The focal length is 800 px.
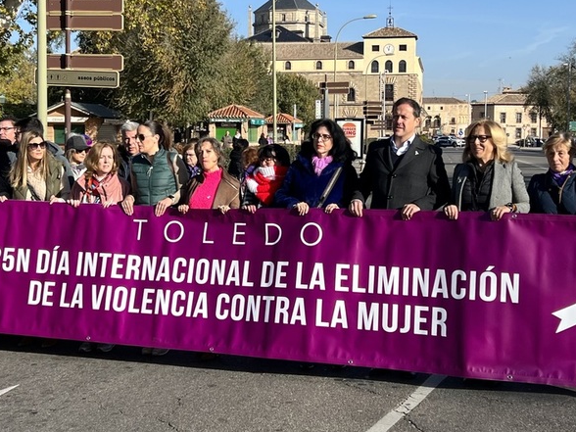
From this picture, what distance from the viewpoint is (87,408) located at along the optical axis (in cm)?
494

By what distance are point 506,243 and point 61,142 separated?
4128cm

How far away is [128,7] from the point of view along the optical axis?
80.1ft

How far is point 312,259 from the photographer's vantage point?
556cm

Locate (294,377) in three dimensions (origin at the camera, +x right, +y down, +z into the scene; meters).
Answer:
(0.04, 1.12, 5.63)

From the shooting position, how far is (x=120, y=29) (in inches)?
464

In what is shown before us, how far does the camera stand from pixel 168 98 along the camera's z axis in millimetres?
41788

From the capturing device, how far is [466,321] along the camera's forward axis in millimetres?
5234

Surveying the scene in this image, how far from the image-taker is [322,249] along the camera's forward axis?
5.56 meters

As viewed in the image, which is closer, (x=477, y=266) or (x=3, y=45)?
(x=477, y=266)

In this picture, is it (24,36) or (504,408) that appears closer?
(504,408)

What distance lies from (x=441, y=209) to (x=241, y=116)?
34141 millimetres

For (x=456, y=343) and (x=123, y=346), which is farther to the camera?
(x=123, y=346)

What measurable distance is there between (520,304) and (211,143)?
104 inches

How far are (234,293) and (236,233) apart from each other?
0.42m

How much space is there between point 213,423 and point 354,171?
218cm

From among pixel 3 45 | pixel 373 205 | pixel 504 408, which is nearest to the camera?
pixel 504 408

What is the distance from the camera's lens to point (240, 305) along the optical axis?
566 cm

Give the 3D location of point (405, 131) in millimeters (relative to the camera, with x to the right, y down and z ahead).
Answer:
(831, -600, 5749)

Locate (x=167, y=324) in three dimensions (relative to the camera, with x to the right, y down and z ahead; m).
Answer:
(-0.87, 0.78, 5.80)

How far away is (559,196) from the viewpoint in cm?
583

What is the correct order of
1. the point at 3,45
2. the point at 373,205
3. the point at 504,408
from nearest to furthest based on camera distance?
the point at 504,408 → the point at 373,205 → the point at 3,45

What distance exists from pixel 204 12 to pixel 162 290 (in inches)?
1491
